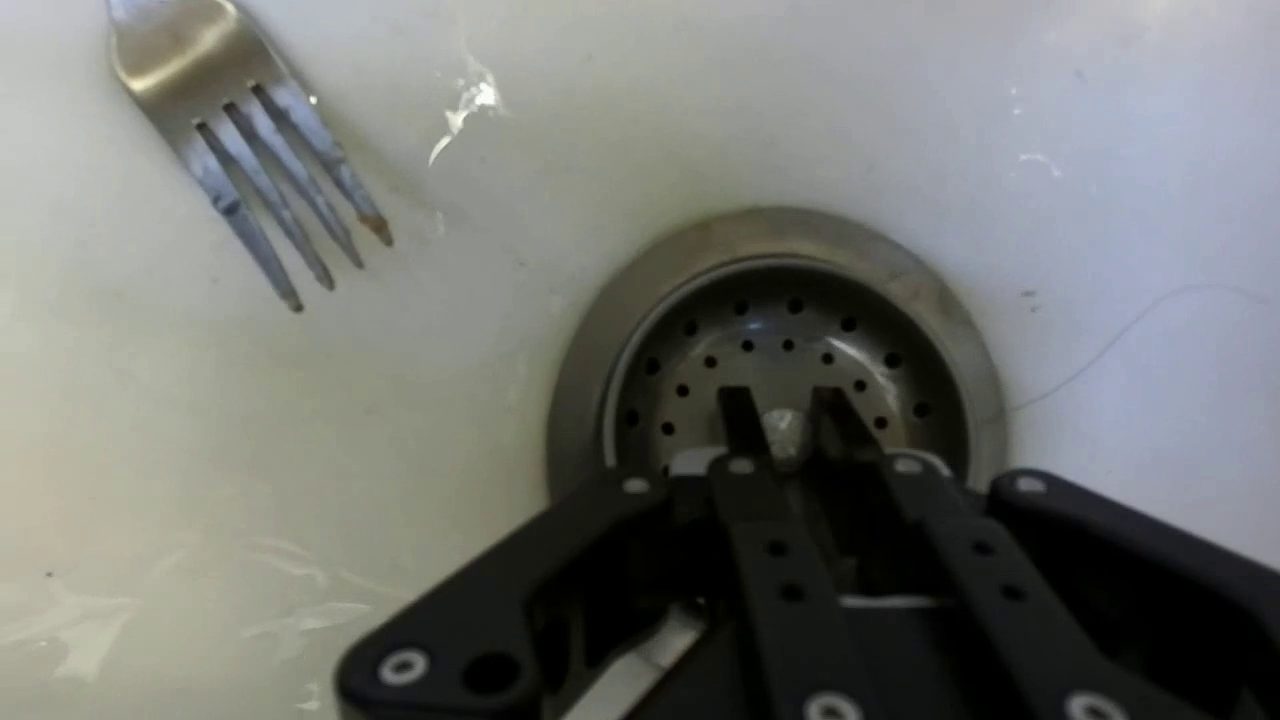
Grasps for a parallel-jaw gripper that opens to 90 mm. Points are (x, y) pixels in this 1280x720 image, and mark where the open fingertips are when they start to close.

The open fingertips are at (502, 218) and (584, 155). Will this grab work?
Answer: No

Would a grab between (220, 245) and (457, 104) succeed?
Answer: No

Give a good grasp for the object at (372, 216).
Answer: [[308, 226], [408, 172]]

